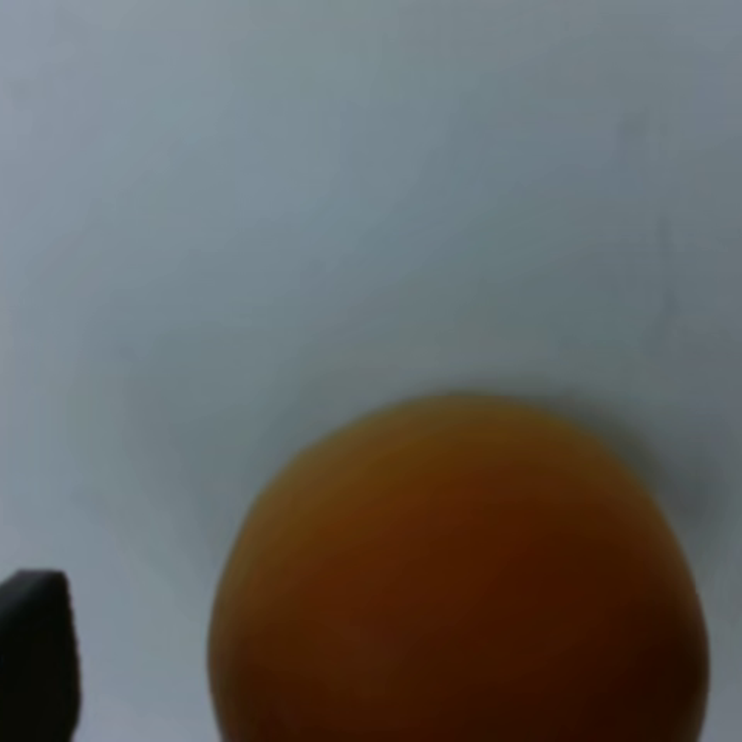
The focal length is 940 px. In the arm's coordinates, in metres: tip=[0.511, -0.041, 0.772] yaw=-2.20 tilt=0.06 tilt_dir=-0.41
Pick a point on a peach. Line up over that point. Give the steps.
Peach: pixel (458, 572)
Going straight down, the gripper lands at: (421, 598)
Offset right in the picture: about 0.005 m
Offset up in the picture: about 0.002 m
Picture right, in the arm's axes = (cos(yaw), sin(yaw)) = (cos(-2.20), sin(-2.20)) = (-0.589, -0.808)
Picture up, in the arm's axes = (-sin(yaw), cos(yaw)) = (0.808, -0.589)
Move = offset right * picture right + offset up * picture up = 0.005 * (-0.589, -0.808) + 0.002 * (0.808, -0.589) = (-0.001, -0.005) m
New position = tip + move = (0.511, -0.041) + (-0.001, -0.005) = (0.510, -0.046) m
Distance to move = sqrt((-0.001)^2 + (-0.005)^2) = 0.005 m
Lined up to begin with (within 0.02 m)? 0.005 < 0.02, so yes
